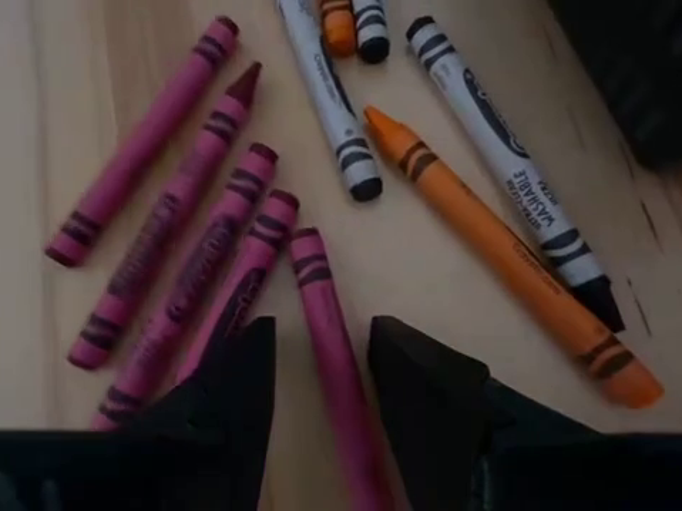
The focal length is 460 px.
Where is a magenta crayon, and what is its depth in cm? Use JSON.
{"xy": [338, 369], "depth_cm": 10.3}
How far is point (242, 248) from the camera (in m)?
0.113
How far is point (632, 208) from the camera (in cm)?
11.0
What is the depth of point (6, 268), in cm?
12.3
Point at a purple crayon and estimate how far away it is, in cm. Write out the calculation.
Pixel: (185, 188)
Endpoints: (82, 367), (257, 62)
Size in pixels = √((257 - 82)² + (367 - 62)²) = 352 px
True size ≈ 9.1 cm
Distance from the camera = focal length × true size / size in pixels = 460 × 9.1 / 352 = 11.9 cm
